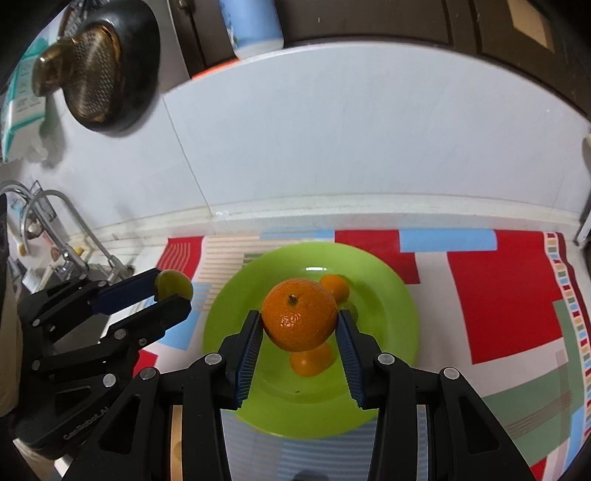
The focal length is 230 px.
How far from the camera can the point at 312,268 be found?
26.8 cm

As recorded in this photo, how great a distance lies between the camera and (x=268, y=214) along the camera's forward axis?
309mm

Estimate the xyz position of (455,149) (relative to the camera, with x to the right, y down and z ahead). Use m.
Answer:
(0.182, -0.123, 0.199)

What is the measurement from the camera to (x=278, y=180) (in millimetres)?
278

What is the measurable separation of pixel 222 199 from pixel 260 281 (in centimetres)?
13.9

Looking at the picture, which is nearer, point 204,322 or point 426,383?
point 426,383

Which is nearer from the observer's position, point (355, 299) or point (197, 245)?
point (355, 299)

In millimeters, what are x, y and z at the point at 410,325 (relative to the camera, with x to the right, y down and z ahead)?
(104, 66, 188)

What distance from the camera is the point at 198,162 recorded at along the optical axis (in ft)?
0.88

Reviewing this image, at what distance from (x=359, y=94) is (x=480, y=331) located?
0.912 feet

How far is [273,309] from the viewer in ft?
0.36

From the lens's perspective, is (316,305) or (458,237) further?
(458,237)

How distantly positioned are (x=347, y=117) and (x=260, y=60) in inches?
4.36

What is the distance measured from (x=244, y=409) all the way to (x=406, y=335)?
0.16 m

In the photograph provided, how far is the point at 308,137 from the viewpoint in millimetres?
229

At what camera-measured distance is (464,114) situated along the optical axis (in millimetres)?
163

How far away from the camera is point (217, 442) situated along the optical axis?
0.135 ft
